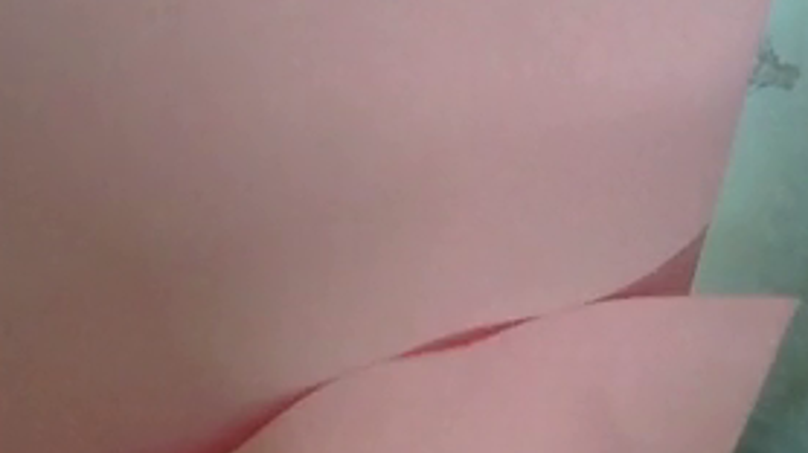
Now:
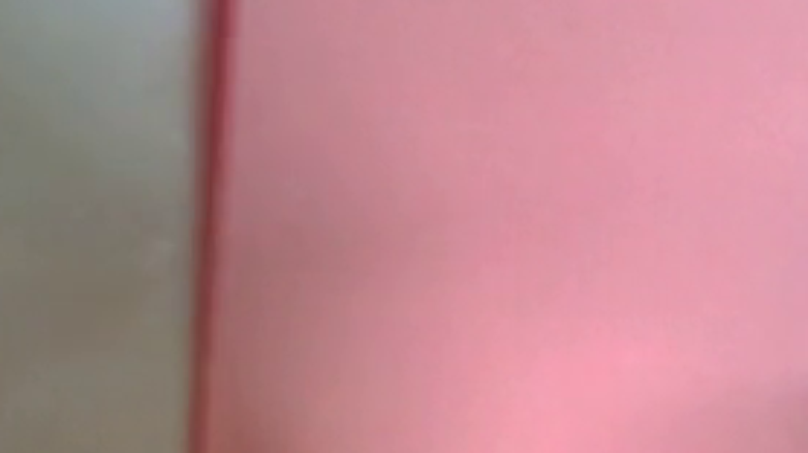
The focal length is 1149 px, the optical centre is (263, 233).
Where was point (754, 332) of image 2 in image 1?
out of view
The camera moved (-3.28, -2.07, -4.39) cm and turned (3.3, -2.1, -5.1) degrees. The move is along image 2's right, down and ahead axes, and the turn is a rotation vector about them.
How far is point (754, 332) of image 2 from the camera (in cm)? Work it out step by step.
In image 1: out of view, so can't triangulate
Depth ≈ 12.1 cm
